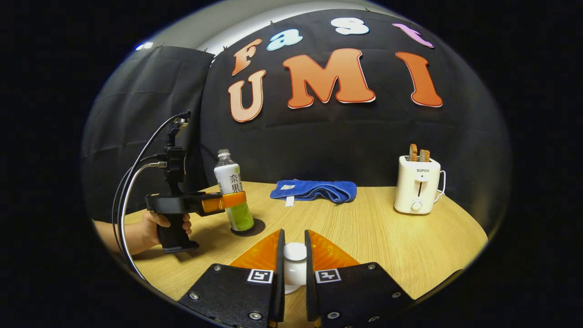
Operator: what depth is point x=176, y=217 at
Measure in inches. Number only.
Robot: 6.7
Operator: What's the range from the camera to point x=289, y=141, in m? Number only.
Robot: 0.595
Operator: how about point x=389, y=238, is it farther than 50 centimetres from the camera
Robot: No.
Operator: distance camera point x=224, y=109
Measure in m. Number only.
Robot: 0.752
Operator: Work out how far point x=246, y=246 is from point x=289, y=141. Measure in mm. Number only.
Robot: 473
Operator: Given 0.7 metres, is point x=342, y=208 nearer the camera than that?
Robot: Yes.
